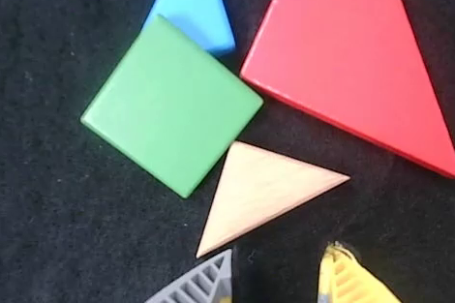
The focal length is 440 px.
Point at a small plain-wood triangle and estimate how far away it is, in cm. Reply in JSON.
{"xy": [261, 194], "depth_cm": 12.3}
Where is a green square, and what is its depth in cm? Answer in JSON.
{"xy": [174, 106], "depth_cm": 11.8}
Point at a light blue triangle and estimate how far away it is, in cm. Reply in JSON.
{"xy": [192, 9], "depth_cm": 12.1}
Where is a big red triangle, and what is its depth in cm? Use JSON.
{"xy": [357, 66], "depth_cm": 12.3}
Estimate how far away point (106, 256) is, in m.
0.132
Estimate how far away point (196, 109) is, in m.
0.119
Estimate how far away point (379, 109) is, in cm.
12.3
